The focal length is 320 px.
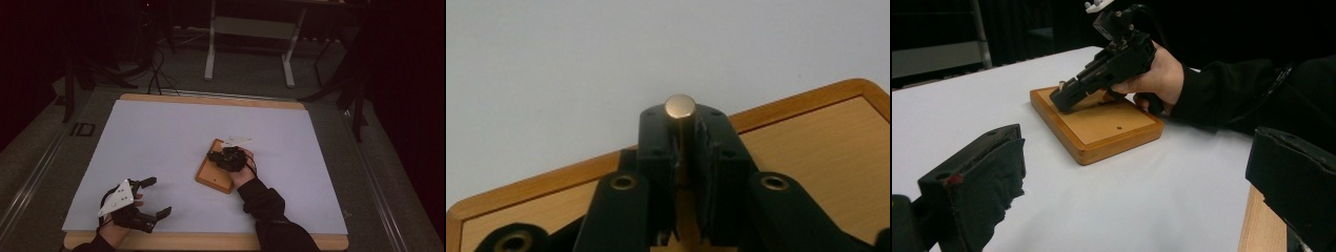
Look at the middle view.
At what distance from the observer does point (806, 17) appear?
0.637 feet

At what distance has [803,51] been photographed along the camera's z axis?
0.578 ft

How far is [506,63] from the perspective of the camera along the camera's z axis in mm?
193

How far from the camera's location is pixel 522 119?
0.535ft

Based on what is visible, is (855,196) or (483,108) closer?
(855,196)

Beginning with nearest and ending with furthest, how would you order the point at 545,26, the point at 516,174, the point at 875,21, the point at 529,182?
the point at 529,182 < the point at 516,174 < the point at 875,21 < the point at 545,26

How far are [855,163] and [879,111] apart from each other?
2.1cm

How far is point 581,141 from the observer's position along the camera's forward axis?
151 mm

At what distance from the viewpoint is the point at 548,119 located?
0.162 metres

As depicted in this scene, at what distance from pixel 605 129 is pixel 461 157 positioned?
2.82 inches

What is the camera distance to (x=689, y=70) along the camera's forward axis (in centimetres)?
17.5

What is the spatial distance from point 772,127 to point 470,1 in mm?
256

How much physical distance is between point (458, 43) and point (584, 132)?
131mm

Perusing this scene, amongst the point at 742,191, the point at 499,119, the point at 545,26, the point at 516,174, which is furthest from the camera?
the point at 545,26

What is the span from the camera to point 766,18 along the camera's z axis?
0.644ft

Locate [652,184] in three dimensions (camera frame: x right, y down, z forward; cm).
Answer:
(-0.4, 1.4, 7.5)

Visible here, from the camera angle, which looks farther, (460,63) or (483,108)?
(460,63)

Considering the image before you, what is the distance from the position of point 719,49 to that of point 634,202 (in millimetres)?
137

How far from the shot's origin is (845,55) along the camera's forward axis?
0.563 ft

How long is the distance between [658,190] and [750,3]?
0.559 feet

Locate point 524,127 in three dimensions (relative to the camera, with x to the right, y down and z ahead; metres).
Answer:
(-0.073, 0.000, 0.160)

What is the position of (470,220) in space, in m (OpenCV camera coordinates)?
(-0.058, 0.028, 0.091)
